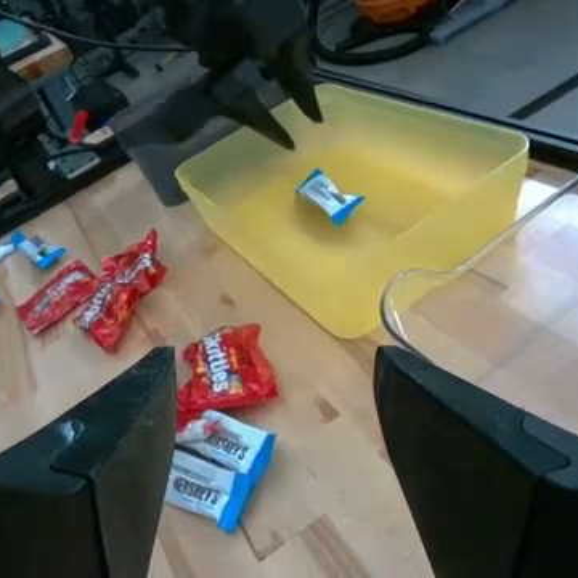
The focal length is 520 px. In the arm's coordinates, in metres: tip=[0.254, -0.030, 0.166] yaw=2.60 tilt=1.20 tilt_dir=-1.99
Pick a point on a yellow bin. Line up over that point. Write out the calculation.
Yellow bin: pixel (432, 162)
Where the gripper would land: below the image
Gap right in the image ≈ 0.104 m
Gap up in the image ≈ 0.332 m
Image right, in the arm's axes = (cos(yaw), sin(yaw)) = (cos(2.60), sin(2.60)) = (-0.857, 0.516)
Image up, in the arm's axes = (-sin(yaw), cos(yaw)) = (-0.516, -0.857)
Move = gap right × image right + gap up × image up = 0.104 × (-0.857, 0.516) + 0.332 × (-0.516, -0.857) = (-0.260, -0.231) m
Goal = tip + move = (0.254, -0.030) + (-0.260, -0.231) = (-0.006, -0.261) m
Length of the move = √((-0.260)² + (-0.231)²) = 0.348 m
Lined up before the move (within 0.02 m)? 0.348 ≥ 0.02, so no
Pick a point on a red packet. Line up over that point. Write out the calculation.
Red packet: pixel (73, 283)
Where the gripper would land: below the image
Gap right in the image ≈ -0.231 m
Gap up in the image ≈ 0.288 m
Image right, in the arm's axes = (cos(yaw), sin(yaw)) = (cos(2.60), sin(2.60)) = (-0.857, 0.516)
Image up, in the arm's axes = (-sin(yaw), cos(yaw)) = (-0.516, -0.857)
Move = gap right × image right + gap up × image up = -0.231 × (-0.857, 0.516) + 0.288 × (-0.516, -0.857) = (0.049, -0.366) m
Goal = tip + move = (0.254, -0.030) + (0.049, -0.366) = (0.303, -0.396) m
Length of the move = √(0.049² + (-0.366)²) = 0.369 m
Lined up before the move (within 0.02 m)? 0.369 ≥ 0.02, so no
